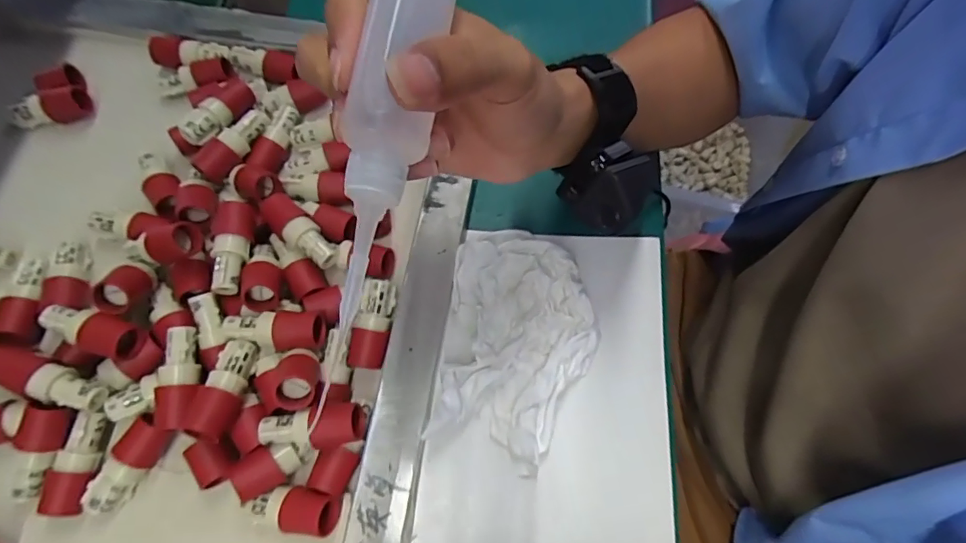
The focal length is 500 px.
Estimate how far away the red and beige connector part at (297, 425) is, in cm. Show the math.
Endpoints: (257, 438), (367, 420)
Actual span ≈ 5.9 cm
Apparent span = √((367 − 257)² + (438 − 420)²) = 111 px
Distance from the camera = focal length × actual span ÷ apparent span = 500 × 5.9 ÷ 111 = 26.6 cm
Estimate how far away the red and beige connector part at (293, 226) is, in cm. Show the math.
Endpoints: (266, 197), (330, 266)
Actual span ≈ 5.9 cm
Apparent span = √((330 − 266)² + (266 − 197)²) = 94 px
Distance from the camera = focal length × actual span ÷ apparent span = 500 × 5.9 ÷ 94 = 31.4 cm
